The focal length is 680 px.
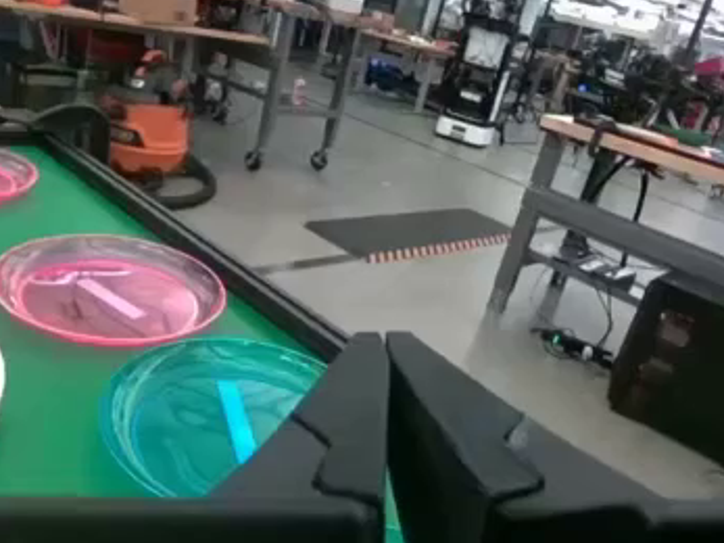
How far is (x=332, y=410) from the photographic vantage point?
0.077 meters

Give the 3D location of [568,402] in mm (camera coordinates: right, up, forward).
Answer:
(711, -450, 2424)

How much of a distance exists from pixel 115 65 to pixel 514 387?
2.514m

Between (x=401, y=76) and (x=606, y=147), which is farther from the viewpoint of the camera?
(x=401, y=76)

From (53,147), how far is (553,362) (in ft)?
7.532

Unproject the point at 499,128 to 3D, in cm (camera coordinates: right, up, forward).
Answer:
(122.2, 128.2, 612.0)

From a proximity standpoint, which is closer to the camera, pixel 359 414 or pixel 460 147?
pixel 359 414

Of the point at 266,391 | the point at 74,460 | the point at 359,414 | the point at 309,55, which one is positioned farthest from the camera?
the point at 309,55

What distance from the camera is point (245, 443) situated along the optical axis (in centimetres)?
36.5

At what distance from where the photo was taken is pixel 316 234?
3282mm

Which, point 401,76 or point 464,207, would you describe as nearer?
point 464,207

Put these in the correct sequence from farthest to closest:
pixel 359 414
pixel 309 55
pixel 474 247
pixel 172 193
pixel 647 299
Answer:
pixel 309 55 > pixel 474 247 > pixel 172 193 > pixel 647 299 > pixel 359 414

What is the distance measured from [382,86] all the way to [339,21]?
351.2 cm

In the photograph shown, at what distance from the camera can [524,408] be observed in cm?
229.8

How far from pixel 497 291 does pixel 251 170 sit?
1677 millimetres

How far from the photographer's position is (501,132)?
614.5 cm

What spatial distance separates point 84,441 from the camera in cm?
33.3

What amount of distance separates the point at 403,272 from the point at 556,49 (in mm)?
3668

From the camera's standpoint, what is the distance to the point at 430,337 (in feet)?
8.559

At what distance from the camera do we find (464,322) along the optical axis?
2809 mm

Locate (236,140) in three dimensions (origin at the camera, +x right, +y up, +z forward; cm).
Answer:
(-83.6, 86.7, 442.8)

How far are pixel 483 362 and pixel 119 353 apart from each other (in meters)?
2.207

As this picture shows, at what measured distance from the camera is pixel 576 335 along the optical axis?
2.954m
